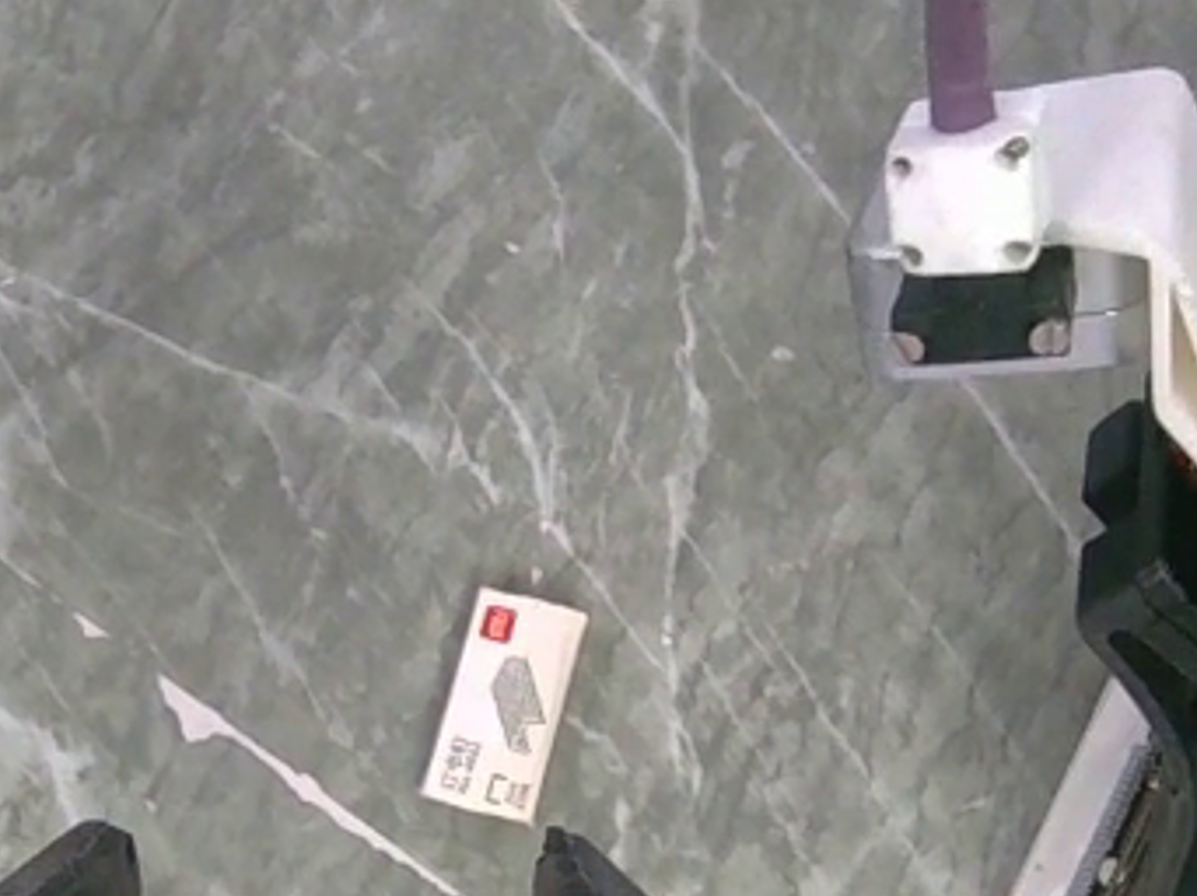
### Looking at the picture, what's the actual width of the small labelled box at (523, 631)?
Best guess: 1.1 in.

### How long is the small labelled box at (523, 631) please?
My estimate is 2.1 in.

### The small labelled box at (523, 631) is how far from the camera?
Roughly 14.6 in.

